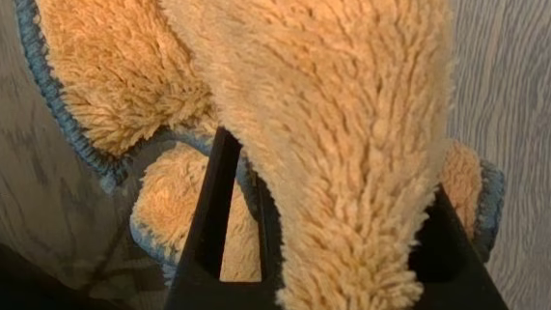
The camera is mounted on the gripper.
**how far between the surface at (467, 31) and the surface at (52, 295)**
roughly 422 millimetres

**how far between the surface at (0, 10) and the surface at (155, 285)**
roughly 277 millimetres

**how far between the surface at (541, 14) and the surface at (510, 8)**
roughly 25 millimetres

